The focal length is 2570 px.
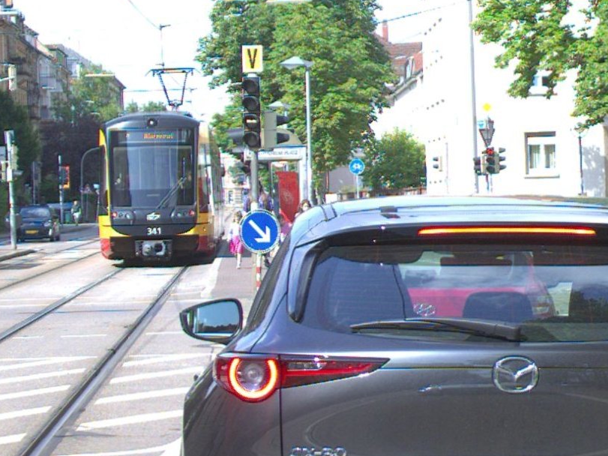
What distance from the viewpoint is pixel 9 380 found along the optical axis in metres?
21.5

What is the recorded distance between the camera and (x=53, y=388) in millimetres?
20381

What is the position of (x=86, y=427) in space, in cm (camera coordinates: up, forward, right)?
(-131, 1706, -143)

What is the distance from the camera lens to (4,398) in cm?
1968

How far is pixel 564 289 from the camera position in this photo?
870 cm

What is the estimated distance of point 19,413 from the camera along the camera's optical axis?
18276mm

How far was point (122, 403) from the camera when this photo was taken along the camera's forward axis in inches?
741

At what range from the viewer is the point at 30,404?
1906 centimetres

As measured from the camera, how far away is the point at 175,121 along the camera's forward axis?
5774 cm

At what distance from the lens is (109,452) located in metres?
15.3
